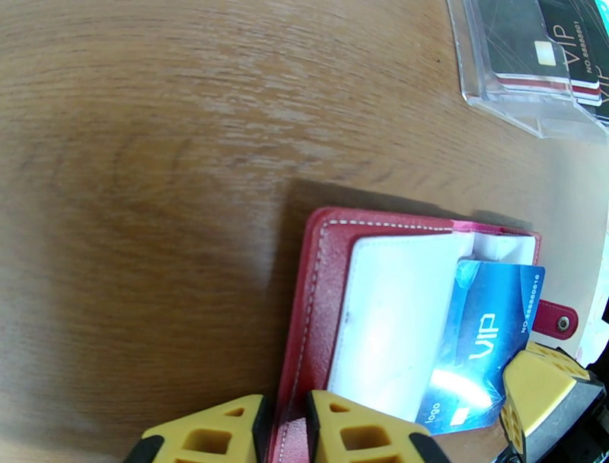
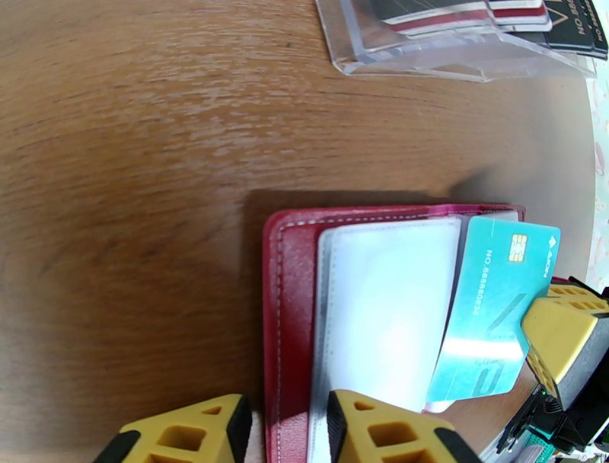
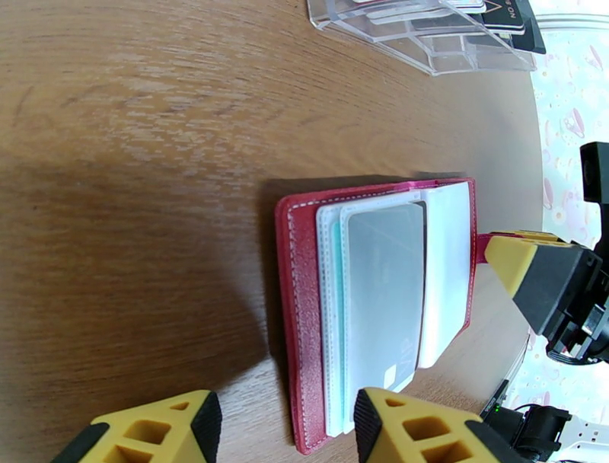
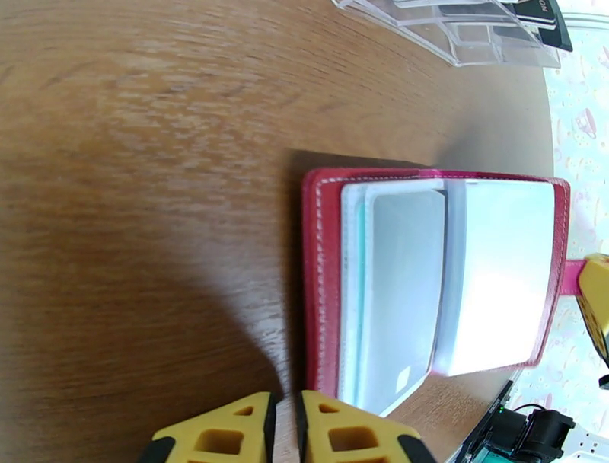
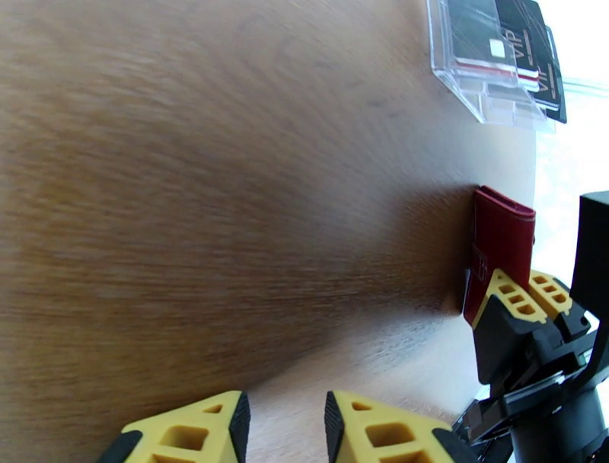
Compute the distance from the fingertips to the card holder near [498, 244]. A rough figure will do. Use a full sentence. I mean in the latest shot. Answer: Measured at the fingertips, my distance to the card holder near [498, 244] is 6 inches.
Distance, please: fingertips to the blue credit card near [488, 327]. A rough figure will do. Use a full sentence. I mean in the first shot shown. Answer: The blue credit card near [488, 327] lies roughly 3 inches from the fingertips.
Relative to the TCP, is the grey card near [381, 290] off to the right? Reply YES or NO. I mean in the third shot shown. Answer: YES.
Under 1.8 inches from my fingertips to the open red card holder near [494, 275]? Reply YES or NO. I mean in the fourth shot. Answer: NO.
